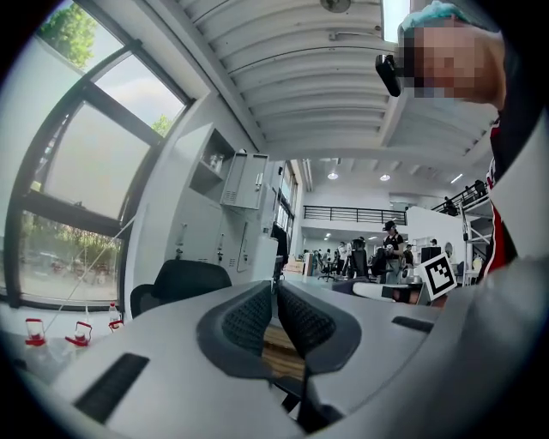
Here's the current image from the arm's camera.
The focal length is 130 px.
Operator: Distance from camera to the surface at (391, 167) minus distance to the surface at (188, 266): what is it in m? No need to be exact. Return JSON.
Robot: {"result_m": 4.3}
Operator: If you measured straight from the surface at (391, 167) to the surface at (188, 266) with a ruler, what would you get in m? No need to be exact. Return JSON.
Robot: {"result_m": 7.8}
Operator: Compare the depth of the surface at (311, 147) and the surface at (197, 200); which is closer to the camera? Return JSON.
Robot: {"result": "surface at (197, 200)"}
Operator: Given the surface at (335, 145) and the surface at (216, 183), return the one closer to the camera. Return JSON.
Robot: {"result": "surface at (216, 183)"}
